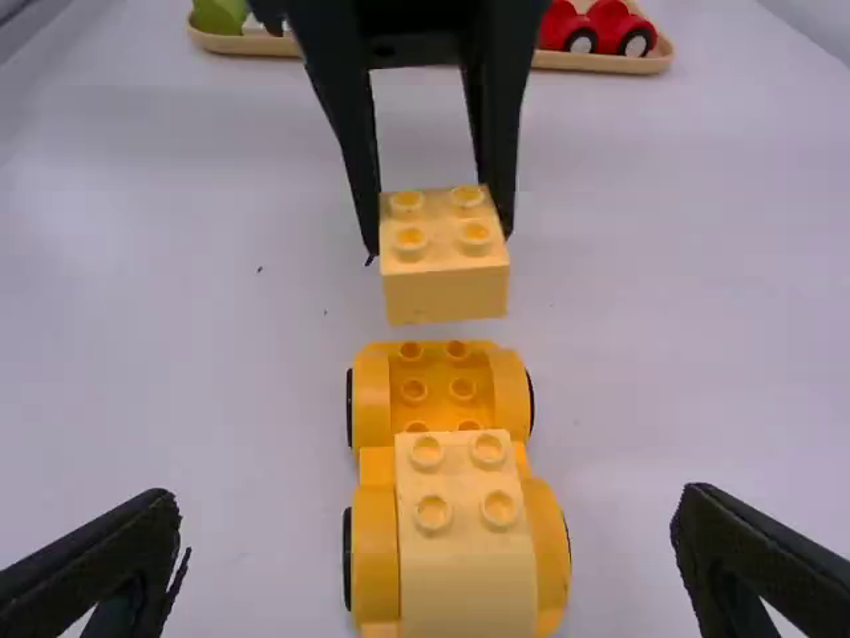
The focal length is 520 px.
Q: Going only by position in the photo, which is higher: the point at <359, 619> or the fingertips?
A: the fingertips
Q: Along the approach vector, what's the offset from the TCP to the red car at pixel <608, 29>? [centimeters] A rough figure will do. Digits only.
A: 38
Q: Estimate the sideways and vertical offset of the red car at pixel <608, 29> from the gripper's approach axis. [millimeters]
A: 137 to the right and 104 up
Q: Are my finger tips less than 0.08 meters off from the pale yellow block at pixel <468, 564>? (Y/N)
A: Y
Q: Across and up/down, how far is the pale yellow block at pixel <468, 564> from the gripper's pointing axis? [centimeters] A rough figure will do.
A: 1 to the right and 3 down
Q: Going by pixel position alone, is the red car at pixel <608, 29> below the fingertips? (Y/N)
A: N
